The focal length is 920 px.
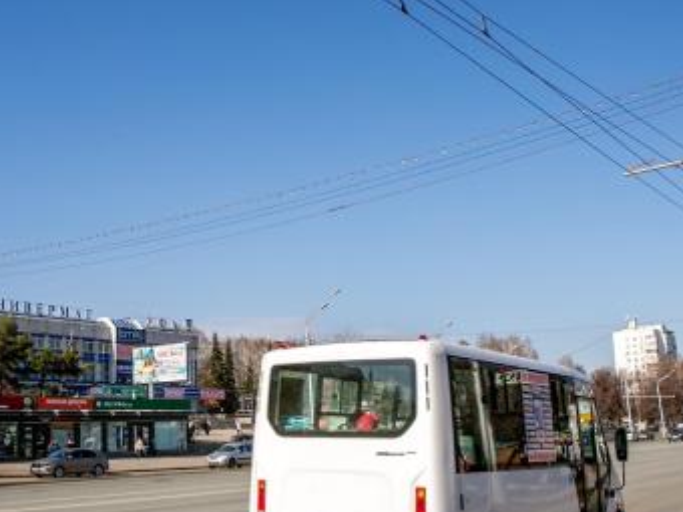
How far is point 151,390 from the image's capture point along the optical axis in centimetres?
6955

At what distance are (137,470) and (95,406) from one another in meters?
13.1

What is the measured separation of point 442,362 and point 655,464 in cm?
3750

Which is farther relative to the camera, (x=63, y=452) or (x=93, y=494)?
(x=63, y=452)

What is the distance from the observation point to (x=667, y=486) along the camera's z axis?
91.9 feet

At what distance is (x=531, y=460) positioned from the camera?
31.7ft

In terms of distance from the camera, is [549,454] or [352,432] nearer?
[352,432]

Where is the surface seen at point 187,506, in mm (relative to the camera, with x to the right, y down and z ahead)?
(-3776, 6173, 22210)

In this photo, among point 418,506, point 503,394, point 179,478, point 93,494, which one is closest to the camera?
point 418,506

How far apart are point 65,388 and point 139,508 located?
57.3 metres

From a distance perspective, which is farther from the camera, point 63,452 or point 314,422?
point 63,452

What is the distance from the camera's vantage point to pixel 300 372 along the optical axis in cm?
913

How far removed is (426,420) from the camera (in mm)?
8133

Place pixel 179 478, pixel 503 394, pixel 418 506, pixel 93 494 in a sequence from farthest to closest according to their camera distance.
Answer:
pixel 179 478
pixel 93 494
pixel 503 394
pixel 418 506

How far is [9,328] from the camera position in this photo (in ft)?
209

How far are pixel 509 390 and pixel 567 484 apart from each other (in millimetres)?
1808

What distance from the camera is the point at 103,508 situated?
21.5 meters

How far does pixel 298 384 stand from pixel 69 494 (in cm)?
2136

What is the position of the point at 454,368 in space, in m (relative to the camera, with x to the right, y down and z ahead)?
(1.05, 1.05, 8.61)

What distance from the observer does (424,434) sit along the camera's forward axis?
8.09 metres

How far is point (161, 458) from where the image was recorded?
6511 cm

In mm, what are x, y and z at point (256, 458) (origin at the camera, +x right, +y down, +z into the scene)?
(-840, 1991, 8917)

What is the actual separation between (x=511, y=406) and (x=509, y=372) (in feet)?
1.17
